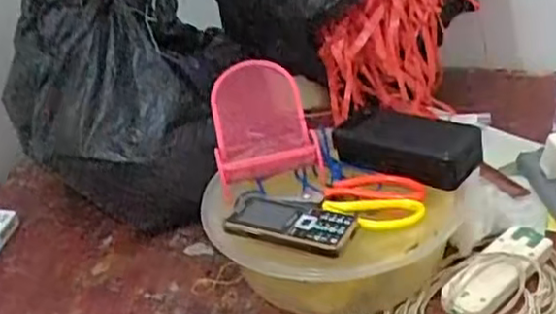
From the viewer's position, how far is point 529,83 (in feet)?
3.790

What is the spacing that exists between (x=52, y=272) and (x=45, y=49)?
0.270m

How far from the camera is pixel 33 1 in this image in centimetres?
86.5

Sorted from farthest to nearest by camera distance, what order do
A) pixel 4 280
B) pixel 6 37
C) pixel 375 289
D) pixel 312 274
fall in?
pixel 6 37 > pixel 4 280 > pixel 375 289 > pixel 312 274

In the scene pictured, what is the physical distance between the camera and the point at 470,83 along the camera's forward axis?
1136mm

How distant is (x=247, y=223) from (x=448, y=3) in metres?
0.477

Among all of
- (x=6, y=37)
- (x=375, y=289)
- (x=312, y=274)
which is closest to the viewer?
(x=312, y=274)

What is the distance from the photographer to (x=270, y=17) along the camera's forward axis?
0.907 metres

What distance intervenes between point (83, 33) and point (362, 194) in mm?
395

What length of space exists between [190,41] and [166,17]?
43 millimetres

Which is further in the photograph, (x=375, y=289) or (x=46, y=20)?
(x=46, y=20)

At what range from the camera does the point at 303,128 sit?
0.779 meters

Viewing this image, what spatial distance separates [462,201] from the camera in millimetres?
697

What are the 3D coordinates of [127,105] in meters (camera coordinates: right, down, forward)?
(-0.179, -0.061, 0.800)

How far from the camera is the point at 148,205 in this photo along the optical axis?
814mm

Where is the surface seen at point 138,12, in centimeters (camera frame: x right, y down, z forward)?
(-17.6, -18.3, 84.7)

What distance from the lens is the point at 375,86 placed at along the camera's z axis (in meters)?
0.929

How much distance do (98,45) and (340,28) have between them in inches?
11.84

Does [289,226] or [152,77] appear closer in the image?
[289,226]

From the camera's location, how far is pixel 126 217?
82.0cm

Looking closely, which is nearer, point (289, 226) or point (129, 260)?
point (289, 226)

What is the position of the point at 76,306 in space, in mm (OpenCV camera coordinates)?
(-217, 161, 728)

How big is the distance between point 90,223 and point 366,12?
1.457ft
